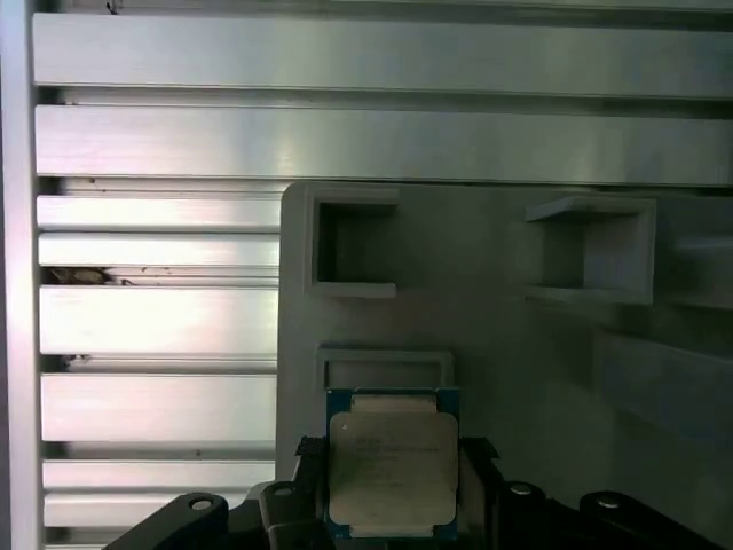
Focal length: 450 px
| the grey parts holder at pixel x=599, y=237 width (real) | 0.046 m |
